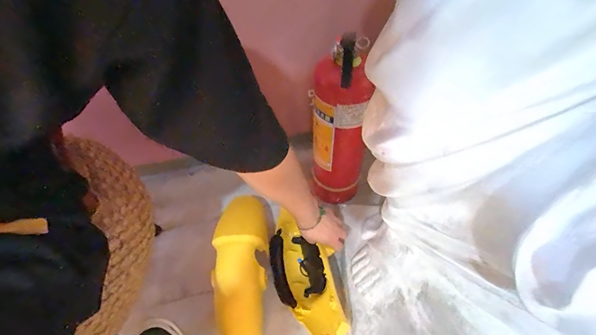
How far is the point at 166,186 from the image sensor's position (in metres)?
0.869

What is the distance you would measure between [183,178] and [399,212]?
1.982ft

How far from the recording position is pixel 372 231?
674 mm

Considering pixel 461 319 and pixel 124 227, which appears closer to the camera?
pixel 124 227

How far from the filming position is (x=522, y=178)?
0.355 metres

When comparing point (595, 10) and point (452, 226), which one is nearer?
point (595, 10)

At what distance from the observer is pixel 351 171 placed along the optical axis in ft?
2.411

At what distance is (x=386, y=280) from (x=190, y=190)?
0.578 meters

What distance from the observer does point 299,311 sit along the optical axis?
0.628m

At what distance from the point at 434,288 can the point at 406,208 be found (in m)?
0.188

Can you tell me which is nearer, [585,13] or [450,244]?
[585,13]

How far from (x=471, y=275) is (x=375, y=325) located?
0.204 metres

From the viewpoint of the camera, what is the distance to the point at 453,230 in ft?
1.589

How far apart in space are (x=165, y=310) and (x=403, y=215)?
55.1cm

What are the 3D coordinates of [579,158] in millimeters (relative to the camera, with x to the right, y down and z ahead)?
(262, -8, 287)

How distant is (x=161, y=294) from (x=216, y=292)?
17.7 centimetres

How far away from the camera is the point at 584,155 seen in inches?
11.10

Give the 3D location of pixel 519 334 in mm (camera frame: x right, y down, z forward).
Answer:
(374, 282, 514)

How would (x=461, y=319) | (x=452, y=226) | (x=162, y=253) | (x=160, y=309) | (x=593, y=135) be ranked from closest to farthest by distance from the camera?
(x=593, y=135) → (x=452, y=226) → (x=461, y=319) → (x=160, y=309) → (x=162, y=253)

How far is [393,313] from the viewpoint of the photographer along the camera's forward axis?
594 mm

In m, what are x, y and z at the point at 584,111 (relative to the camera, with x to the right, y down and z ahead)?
(0.221, -0.044, 0.239)

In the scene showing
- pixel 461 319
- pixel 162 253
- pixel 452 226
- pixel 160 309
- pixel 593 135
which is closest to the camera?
pixel 593 135

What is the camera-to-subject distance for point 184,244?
771 millimetres
